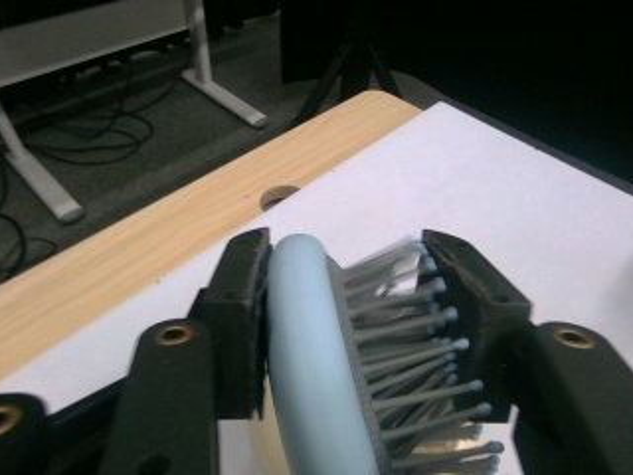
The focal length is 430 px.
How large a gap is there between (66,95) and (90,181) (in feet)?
1.785

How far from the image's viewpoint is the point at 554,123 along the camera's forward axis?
4.426 ft

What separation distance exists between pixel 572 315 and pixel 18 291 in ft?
1.432

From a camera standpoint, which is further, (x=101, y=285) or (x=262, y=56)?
(x=262, y=56)

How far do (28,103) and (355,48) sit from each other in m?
1.246

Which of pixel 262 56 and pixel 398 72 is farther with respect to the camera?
pixel 262 56

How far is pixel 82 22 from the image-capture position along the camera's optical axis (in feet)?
4.314

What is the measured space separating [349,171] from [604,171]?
1230 millimetres

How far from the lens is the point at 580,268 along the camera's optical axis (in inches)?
14.39

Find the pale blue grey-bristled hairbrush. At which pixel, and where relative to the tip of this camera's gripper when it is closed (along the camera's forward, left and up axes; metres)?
(325,347), offset (-0.040, 0.007, -0.012)

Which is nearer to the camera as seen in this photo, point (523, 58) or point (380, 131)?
point (380, 131)

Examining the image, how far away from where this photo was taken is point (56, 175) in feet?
4.460

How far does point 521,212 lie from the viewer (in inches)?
16.01

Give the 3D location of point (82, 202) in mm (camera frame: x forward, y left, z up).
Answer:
(1291, 720, 106)

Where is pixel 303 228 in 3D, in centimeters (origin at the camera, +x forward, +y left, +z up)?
(37.7, 1.2, 0.8)

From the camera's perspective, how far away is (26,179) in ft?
4.242

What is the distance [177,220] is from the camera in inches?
15.62

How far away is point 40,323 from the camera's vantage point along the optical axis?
317 mm
